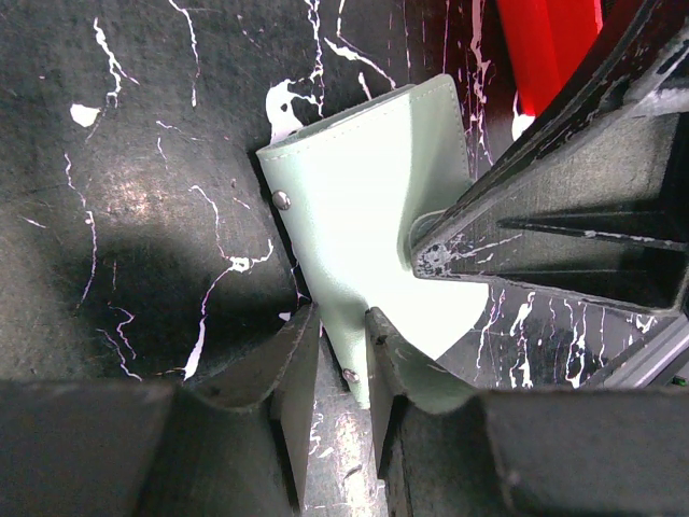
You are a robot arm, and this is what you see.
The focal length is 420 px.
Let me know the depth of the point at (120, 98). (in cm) 10.9 centimeters
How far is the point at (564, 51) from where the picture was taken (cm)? 16.0 centimeters
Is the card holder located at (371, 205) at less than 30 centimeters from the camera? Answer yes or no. yes
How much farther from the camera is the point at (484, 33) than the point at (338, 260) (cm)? 4.6 centimeters
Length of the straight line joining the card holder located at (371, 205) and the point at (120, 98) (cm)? 7.9 centimeters
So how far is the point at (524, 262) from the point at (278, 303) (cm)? 8.4 centimeters
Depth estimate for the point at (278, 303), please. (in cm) 14.5 centimeters
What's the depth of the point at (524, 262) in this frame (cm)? 13.9 centimeters
